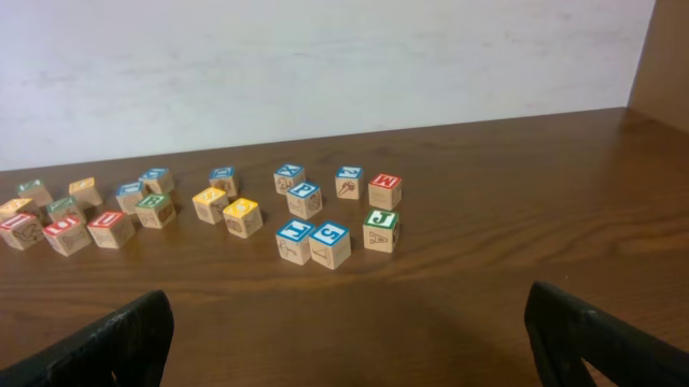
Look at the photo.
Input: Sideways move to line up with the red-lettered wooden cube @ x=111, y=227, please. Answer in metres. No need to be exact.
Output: Left: 0.25 meters
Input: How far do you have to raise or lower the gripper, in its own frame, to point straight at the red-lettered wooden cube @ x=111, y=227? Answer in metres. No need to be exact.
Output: Down: 0.12 meters
